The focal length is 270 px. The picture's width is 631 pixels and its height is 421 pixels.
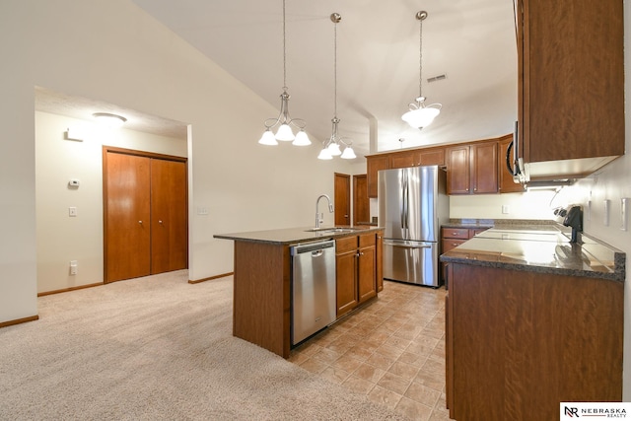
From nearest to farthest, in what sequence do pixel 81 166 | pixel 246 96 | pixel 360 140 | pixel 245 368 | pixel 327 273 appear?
1. pixel 245 368
2. pixel 327 273
3. pixel 81 166
4. pixel 246 96
5. pixel 360 140

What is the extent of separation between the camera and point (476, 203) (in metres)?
4.27

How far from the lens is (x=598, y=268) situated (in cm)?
106

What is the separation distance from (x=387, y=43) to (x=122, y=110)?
3.44m

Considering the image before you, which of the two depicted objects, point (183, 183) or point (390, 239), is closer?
point (390, 239)

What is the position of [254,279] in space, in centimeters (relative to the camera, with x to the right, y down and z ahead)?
(-50, 57, 220)

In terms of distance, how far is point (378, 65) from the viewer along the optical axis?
12.0 ft

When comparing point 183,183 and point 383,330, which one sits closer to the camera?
point 383,330

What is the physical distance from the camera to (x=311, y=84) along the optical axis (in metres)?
4.34

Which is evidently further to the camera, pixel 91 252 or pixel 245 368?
pixel 91 252

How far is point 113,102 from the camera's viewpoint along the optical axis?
3227mm

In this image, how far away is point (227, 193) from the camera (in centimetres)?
448

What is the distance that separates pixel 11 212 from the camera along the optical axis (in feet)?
8.46

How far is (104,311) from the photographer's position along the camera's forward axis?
295 cm

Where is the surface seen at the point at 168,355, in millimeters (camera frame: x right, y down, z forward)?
(-1139, 1120, 2061)

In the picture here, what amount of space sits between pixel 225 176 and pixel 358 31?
2.85 meters

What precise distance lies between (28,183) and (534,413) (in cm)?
428

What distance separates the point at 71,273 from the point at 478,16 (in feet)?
19.2

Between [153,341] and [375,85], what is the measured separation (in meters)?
4.20

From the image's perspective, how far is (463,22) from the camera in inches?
110

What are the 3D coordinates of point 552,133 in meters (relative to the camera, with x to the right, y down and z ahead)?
(1.01, -0.33, 1.13)

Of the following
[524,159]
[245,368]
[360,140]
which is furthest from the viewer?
[360,140]

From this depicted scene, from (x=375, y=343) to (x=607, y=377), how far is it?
57.2 inches
